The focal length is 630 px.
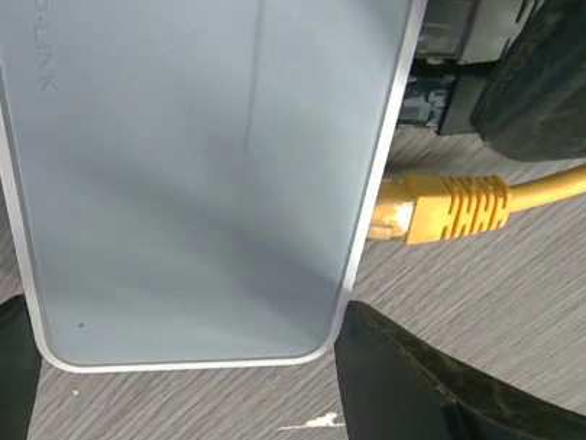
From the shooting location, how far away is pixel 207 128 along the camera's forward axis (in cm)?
10.3

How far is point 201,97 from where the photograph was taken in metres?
0.099

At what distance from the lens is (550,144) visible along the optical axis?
3.90 inches

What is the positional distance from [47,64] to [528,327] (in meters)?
0.162

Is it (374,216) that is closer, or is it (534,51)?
(534,51)

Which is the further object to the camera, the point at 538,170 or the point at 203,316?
the point at 538,170

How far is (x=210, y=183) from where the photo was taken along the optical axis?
0.111m

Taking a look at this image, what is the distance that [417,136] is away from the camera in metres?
0.144

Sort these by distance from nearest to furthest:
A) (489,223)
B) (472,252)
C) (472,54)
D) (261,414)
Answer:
(472,54) < (489,223) < (472,252) < (261,414)

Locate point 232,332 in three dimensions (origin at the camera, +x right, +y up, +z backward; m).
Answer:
(-0.014, -0.025, -0.138)

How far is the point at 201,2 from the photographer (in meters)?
0.090

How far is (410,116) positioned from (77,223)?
64mm

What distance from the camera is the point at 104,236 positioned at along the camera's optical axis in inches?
4.47

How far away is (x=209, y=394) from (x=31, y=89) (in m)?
0.125

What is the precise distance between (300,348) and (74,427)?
3.58 inches

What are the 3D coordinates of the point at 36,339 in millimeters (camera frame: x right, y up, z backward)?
(-56, -26, -129)

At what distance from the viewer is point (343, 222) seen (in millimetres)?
122

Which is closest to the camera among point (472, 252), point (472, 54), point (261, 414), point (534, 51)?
point (534, 51)

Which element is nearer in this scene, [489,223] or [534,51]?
[534,51]

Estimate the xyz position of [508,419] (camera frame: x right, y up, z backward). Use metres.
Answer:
(0.025, -0.024, -0.079)

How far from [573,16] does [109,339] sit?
0.340 feet

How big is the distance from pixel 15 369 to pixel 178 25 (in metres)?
0.074

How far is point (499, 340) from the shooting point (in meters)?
0.200
